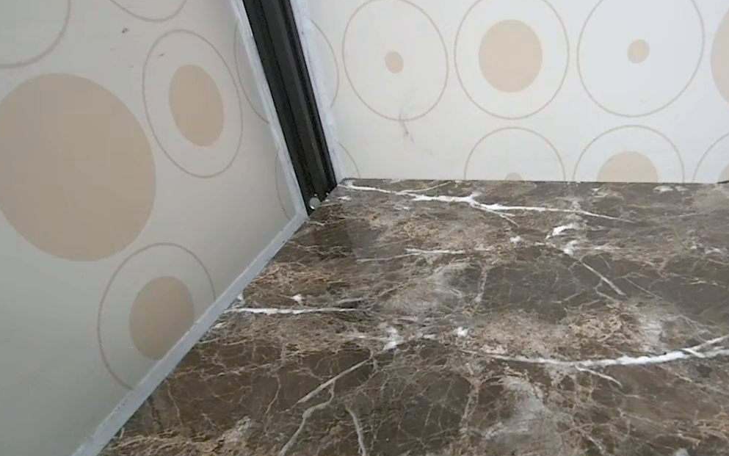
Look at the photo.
Can you tell how far the point at (279, 355) is from the camera?
(a) 24.5 in
(b) 12.6 in
(c) 6.4 in
(d) 3.3 in
Answer:
b
camera to the point at (62, 387) distance pls
(a) 9.4 in
(b) 19.7 in
(c) 13.6 in
(d) 6.4 in
Answer:
c
Depth comparison between the point at (40, 33) and the point at (439, 2): which is farther?
(a) the point at (439, 2)
(b) the point at (40, 33)
Answer:
a
Distance between the point at (40, 33) and the point at (292, 105) please
(a) 8.3 in
(b) 16.3 in
(c) 4.2 in
Answer:
a
Is the point at (292, 105) set back farther from the camera than the point at (91, 115)?
(a) No
(b) Yes
Answer:
b
What's the depth of the point at (392, 294) in this frame?
(a) 8.7 in
(b) 13.6 in
Answer:
b
